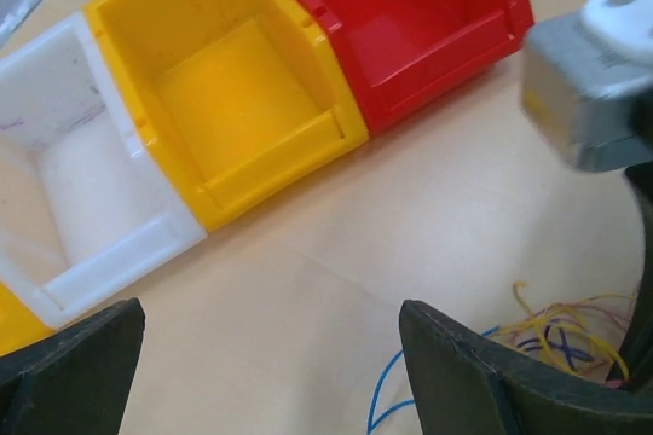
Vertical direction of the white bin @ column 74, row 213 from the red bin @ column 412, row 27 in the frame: down
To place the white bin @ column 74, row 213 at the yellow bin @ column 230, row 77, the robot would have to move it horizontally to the right in the image.
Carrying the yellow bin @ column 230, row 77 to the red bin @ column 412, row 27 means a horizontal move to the right in the frame.
